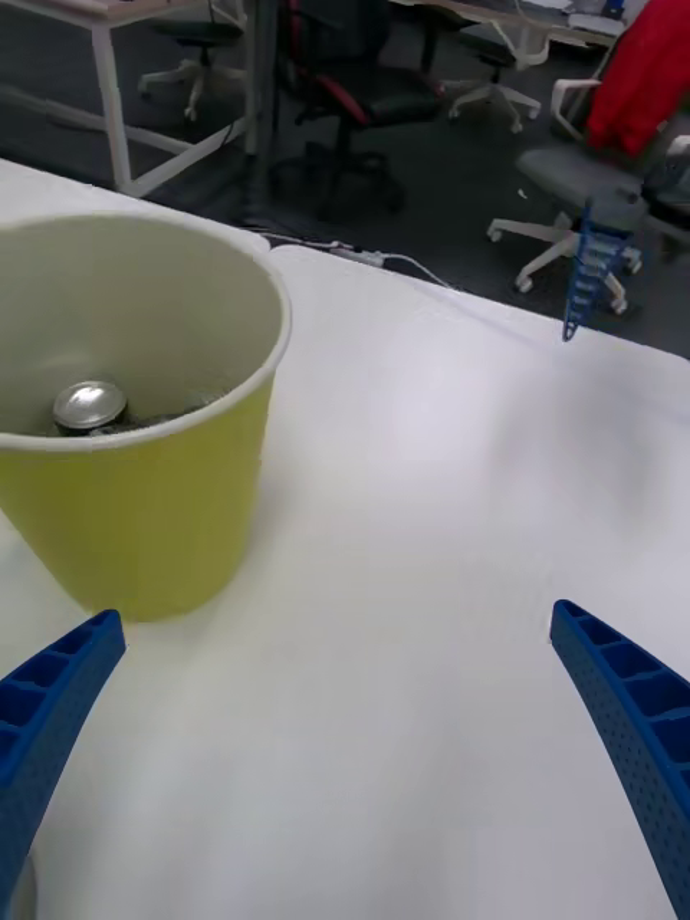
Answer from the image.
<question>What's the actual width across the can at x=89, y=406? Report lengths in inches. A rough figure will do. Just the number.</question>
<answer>2</answer>
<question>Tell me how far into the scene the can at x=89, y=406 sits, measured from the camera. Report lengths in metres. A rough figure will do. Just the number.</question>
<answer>0.41</answer>
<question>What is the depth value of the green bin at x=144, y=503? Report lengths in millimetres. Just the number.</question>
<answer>289</answer>
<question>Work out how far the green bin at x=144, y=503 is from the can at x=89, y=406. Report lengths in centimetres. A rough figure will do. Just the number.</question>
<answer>16</answer>
